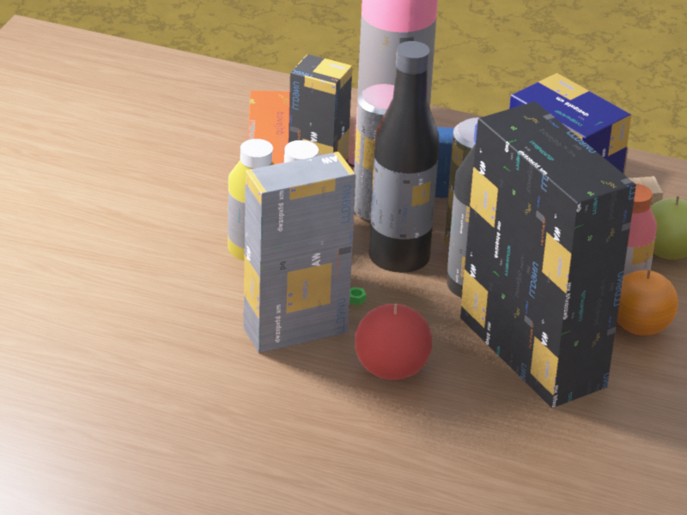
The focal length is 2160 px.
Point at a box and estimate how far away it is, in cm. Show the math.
Pixel: (545, 251)
Edges: (535, 392), (559, 121)
Span in the image = √((559 − 535)² + (392 − 121)²) = 272 px
Real span ≈ 24.5 cm
Distance from the camera = focal length × real span ÷ span in the image = 2160 × 24.5 ÷ 272 = 194.6 cm
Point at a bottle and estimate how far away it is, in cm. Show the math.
Pixel: (404, 169)
Edges: (375, 155), (437, 158)
Span in the image = √((437 − 375)² + (158 − 155)²) = 62 px
Real span ≈ 5.9 cm
Distance from the camera = focal length × real span ÷ span in the image = 2160 × 5.9 ÷ 62 = 205.5 cm
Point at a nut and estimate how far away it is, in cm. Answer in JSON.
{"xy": [357, 296], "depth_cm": 202.8}
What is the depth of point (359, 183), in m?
2.121
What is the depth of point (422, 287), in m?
2.059
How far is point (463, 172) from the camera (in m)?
1.981
